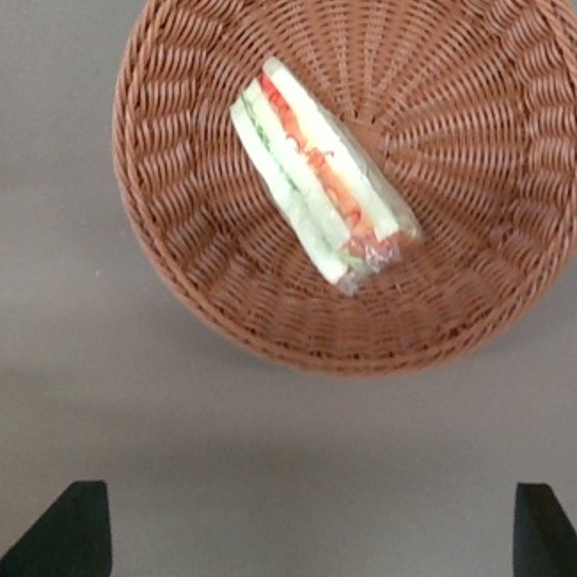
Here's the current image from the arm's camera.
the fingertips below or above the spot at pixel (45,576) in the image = Above
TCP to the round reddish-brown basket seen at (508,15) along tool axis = 27 cm
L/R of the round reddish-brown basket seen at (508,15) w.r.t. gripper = Right
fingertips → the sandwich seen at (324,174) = 23 cm
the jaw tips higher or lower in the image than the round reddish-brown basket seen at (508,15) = Lower
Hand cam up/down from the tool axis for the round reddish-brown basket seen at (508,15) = Up
